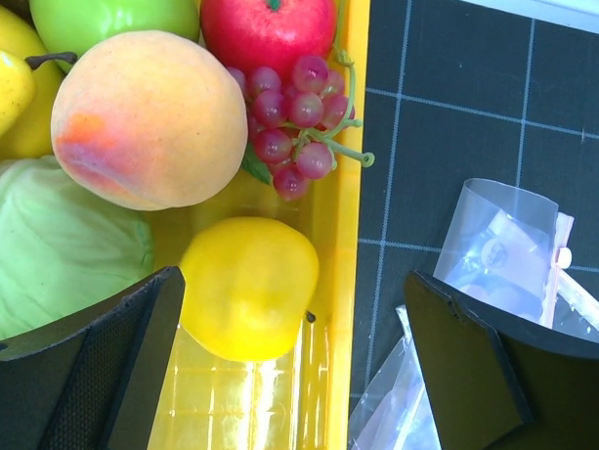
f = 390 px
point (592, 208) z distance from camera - 30 cm.
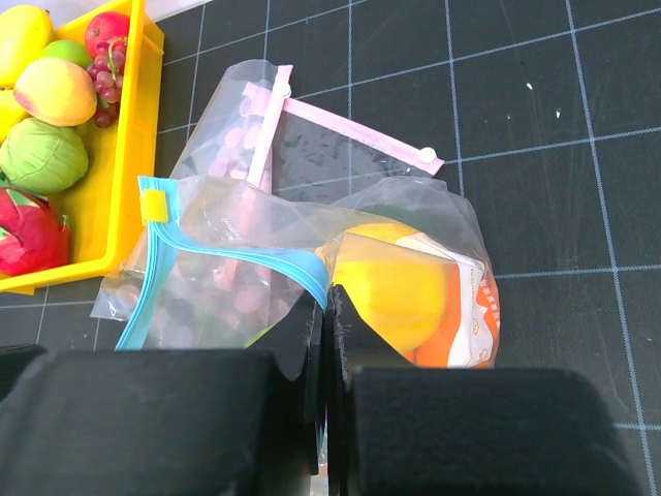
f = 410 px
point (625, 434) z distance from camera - 27 cm.
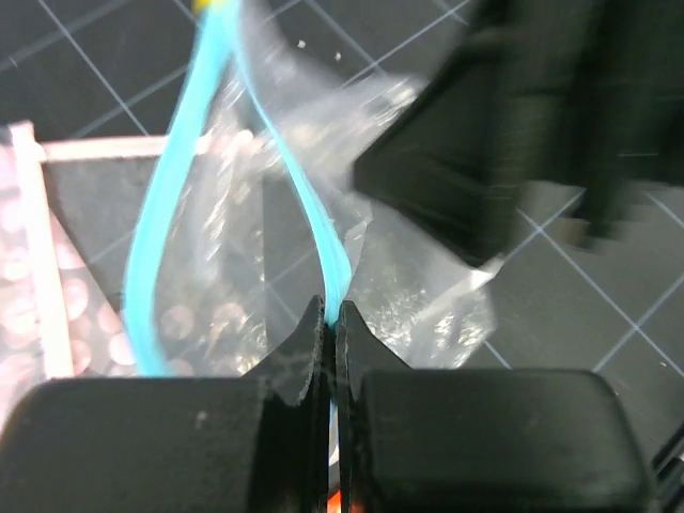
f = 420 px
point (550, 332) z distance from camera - 33 cm.
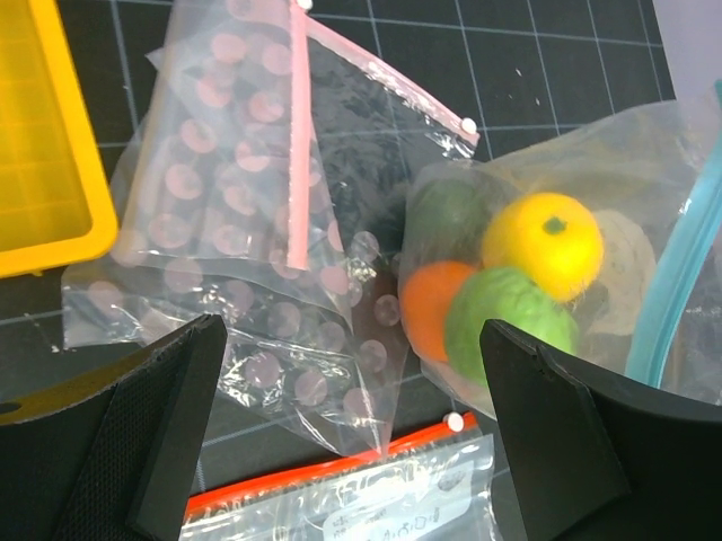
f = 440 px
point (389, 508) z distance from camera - 35 cm.
